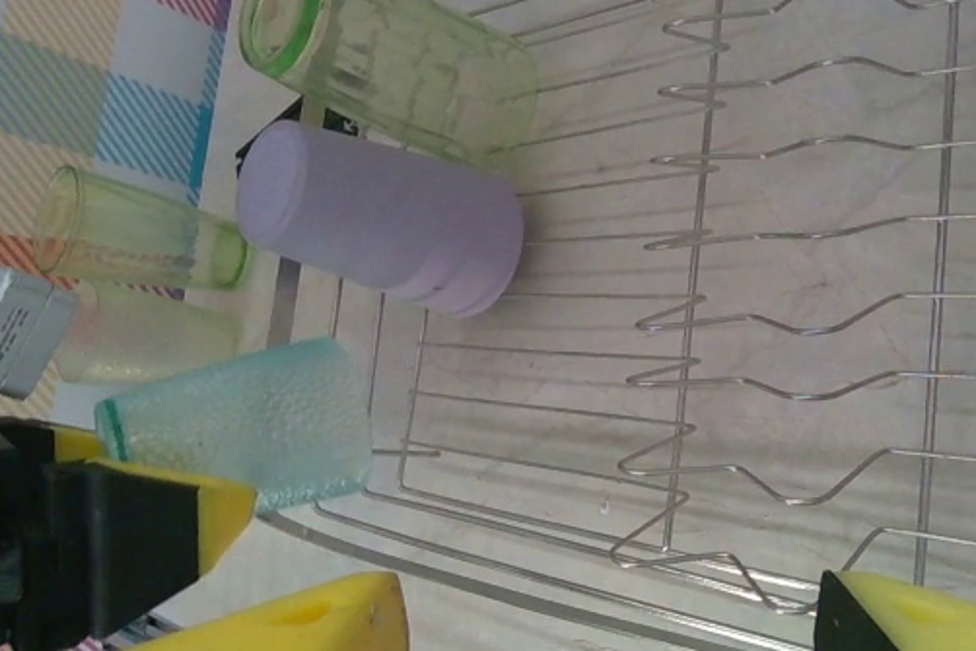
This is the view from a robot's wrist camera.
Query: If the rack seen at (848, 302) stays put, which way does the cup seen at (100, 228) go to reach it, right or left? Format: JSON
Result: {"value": "right"}
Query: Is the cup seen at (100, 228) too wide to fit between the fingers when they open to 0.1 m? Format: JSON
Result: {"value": false}
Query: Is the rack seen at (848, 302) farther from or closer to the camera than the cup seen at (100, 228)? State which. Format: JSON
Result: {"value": "closer"}
